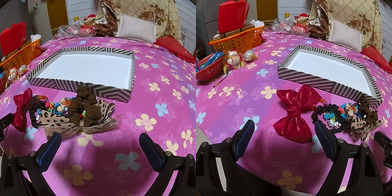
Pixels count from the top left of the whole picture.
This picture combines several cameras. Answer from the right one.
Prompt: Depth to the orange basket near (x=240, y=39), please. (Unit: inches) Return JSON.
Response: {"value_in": 11.9}

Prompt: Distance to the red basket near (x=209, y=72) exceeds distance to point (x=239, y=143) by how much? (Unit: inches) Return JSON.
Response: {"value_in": 5.5}

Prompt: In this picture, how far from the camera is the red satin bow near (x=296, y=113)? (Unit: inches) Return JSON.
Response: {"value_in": 6.3}

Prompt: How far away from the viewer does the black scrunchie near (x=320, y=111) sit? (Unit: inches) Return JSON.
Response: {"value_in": 7.0}

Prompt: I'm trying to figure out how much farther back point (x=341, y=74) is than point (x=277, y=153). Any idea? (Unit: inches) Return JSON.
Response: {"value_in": 6.6}

